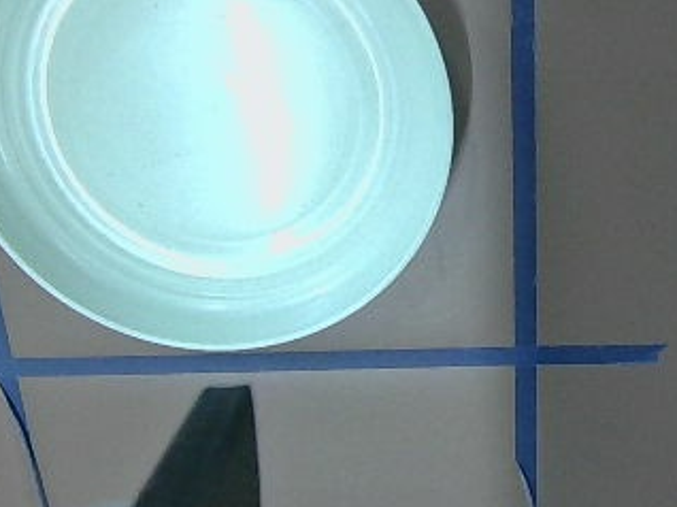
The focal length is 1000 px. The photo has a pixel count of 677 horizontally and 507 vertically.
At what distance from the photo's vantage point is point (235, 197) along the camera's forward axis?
1.392ft

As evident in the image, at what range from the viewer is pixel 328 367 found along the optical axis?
18.24 inches

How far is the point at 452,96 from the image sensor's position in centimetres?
39.9

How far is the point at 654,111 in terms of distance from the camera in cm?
39.0

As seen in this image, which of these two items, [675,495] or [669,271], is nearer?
[669,271]

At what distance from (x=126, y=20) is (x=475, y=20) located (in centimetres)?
13.6

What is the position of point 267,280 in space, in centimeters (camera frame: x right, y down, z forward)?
(-3.0, 1.1, 43.4)

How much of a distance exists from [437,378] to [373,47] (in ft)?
0.521

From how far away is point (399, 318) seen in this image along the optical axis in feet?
1.469

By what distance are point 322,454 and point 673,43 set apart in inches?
9.81

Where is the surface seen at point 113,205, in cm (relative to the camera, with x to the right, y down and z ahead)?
(-9.2, -2.1, 43.2)

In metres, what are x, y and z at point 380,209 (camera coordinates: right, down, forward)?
(0.017, -0.018, 0.410)

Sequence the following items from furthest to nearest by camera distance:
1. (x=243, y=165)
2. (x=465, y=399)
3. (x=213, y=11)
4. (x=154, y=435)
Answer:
1. (x=154, y=435)
2. (x=465, y=399)
3. (x=243, y=165)
4. (x=213, y=11)

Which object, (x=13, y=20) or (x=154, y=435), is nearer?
(x=13, y=20)

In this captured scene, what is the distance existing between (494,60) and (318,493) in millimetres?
229

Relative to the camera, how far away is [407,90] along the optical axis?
0.387 meters

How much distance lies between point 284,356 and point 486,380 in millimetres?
92

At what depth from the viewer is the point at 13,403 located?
0.493m

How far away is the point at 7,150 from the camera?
1.375 feet

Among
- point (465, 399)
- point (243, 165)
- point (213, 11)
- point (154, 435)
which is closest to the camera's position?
point (213, 11)

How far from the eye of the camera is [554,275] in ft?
1.407

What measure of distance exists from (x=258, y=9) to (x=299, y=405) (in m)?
0.186

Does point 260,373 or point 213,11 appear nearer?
point 213,11
